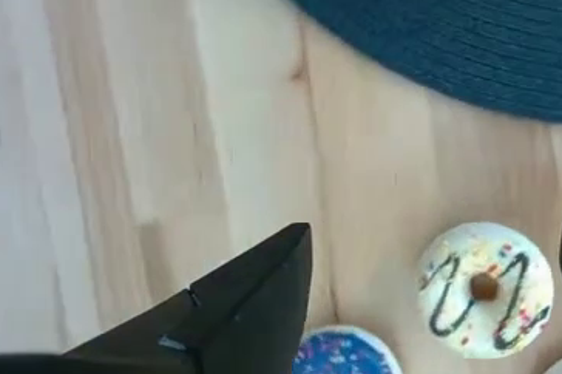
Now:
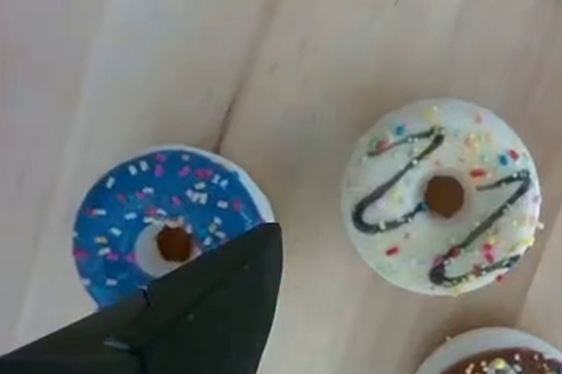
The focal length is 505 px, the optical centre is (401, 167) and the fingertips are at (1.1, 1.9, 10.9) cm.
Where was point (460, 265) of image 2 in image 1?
[512, 330]
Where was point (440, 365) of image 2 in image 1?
out of view
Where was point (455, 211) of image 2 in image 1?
[496, 293]
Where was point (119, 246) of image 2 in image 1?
out of view
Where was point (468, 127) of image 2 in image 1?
[470, 244]
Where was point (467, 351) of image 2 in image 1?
out of view
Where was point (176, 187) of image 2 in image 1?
[323, 359]
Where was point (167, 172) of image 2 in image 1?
[315, 352]
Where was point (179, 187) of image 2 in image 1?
[325, 358]
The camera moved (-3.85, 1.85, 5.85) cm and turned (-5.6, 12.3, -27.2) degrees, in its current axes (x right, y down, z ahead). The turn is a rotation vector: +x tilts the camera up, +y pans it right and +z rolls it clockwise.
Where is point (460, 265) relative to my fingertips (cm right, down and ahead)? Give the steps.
In image 1: (512, 330)
Lens distortion: small
With the camera's turn undone = (512, 330) rotated by (5.6, -12.3, 27.2) degrees = (332, 284)
Shift in x = 332 - 460 = -128 px
Pixels from centre = 332 - 401 = -69 px
Depth = (focal length · move right - pixels from centre · move ahead) / shift = (505 · (-3.85) - (-69) · 5.85) / (-128) = (-1944.25 - (-403.65)) / (-128) = -1540.6 / (-128) = 12.0 cm
Right of the camera = (x - centre x) · depth / focal length = (460 - 401) · 12.0 / 505 = 1.4 cm
Down from the camera = (y - centre y) · depth / focal length = (265 - 167) · 12.0 / 505 = 2.3 cm
Offset = (right, down, depth) - fingertips = (1.4, 2.3, 12.0) - (1.1, 1.9, 10.9) = (0.3, 0.4, 1.1) cm
Between the fingers? maybe
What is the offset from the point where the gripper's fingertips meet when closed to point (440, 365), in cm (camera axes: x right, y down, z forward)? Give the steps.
In image 1: out of view, so can't triangulate
Depth ≈ 12.9 cm
Right of the camera = (x - centre x) · depth / focal length = (440 - 401) · 12.9 / 505 = 1.0 cm
Down from the camera = (y - centre y) · depth / focal length = (365 - 167) · 12.9 / 505 = 5.1 cm
Offset = (right, down, depth) - fingertips = (1.0, 5.1, 12.9) - (1.1, 1.9, 10.9) = (-0.1, 3.2, 2.0) cm
Between the fingers? no
